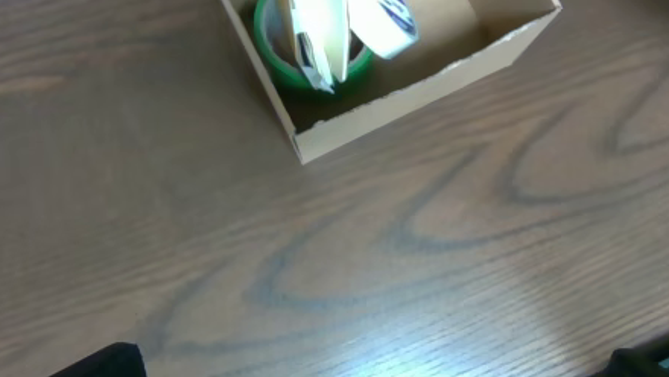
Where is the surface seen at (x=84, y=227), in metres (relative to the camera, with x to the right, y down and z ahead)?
(-0.190, 0.030, 0.388)

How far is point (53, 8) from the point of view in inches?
16.22

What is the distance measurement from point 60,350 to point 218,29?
274 mm

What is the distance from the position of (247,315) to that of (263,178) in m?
0.106

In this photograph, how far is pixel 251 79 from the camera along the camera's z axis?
15.86 inches

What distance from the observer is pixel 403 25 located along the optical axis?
13.62 inches

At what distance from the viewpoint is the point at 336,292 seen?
38.0 centimetres

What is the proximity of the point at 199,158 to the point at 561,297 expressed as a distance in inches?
12.03

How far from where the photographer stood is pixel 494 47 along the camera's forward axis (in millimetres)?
321

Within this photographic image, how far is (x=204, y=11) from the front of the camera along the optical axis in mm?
411

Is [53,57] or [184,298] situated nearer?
[184,298]

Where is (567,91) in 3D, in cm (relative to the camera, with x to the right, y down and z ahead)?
(19.5, -8.1, 40.0)

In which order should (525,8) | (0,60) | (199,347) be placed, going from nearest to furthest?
(525,8)
(199,347)
(0,60)

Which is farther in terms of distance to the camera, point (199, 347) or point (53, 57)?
point (53, 57)

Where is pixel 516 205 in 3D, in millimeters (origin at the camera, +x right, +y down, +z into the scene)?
(146, 14, 387)

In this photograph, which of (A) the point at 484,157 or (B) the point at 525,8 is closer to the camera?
(B) the point at 525,8

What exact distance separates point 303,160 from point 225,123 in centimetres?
7.1

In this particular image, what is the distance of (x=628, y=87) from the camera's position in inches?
15.75

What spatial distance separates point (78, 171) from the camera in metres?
0.394

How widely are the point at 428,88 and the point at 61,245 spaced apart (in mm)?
297

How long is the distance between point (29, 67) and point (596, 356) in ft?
1.645

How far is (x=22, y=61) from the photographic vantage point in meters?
0.406

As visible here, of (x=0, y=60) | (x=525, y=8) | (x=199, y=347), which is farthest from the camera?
(x=0, y=60)
